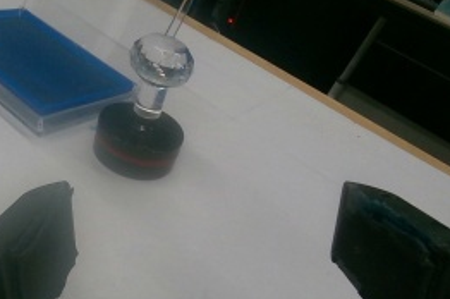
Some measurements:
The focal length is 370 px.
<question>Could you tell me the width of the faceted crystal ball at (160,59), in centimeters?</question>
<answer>Something like 3.2 centimeters.</answer>
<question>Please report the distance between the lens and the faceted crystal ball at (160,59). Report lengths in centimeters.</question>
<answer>18.6 centimeters.</answer>
